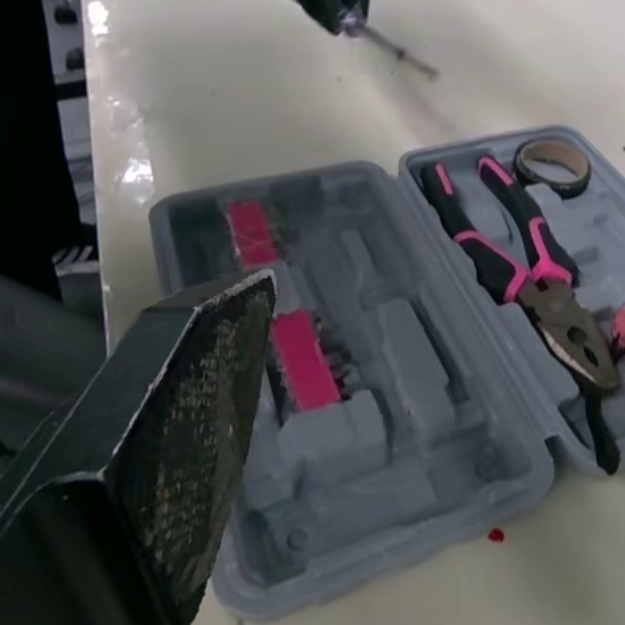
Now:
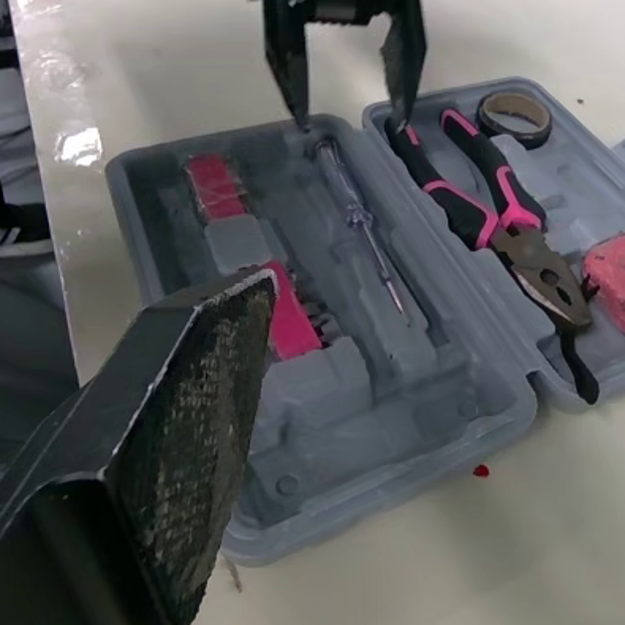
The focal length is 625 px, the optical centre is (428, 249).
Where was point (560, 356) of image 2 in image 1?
[584, 420]
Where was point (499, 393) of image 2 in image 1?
[516, 456]
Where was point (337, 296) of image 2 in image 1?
[361, 347]
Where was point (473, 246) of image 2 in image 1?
[501, 300]
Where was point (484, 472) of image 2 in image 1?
[500, 536]
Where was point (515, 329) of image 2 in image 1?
[536, 390]
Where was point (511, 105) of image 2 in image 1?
[550, 152]
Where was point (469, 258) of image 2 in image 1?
[494, 313]
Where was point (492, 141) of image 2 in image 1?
[527, 191]
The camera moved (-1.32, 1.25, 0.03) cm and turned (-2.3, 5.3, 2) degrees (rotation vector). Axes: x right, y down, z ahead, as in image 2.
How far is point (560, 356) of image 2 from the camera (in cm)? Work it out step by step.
Match in image 1: (584, 420)
Lens distortion: small
With the camera's turn undone = (584, 420) rotated by (2.3, -5.3, -2) degrees = (528, 386)
Shift in x = 528 − 560 = -32 px
Pixels from centre = 528 − 428 = 100 px
Depth = (focal length × move right − pixels from centre × move ahead) / shift = (625 × (-1.32) − 100 × 0.03) / (-32) = (-825 − 3) / (-32) = -828 / (-32) = 25.9 cm
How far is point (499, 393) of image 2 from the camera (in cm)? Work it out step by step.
Match in image 1: (516, 456)
Lens distortion: small
With the camera's turn undone = (516, 456) rotated by (2.3, -5.3, -2) degrees = (463, 425)
Shift in x = 463 − 499 = -36 px
Pixels from centre = 463 − 428 = 35 px
Depth = (focal length × move right − pixels from centre × move ahead) / shift = (625 × (-1.32) − 35 × 0.03) / (-36) = (-825 − 1.05) / (-36) = -826.05 / (-36) = 22.9 cm
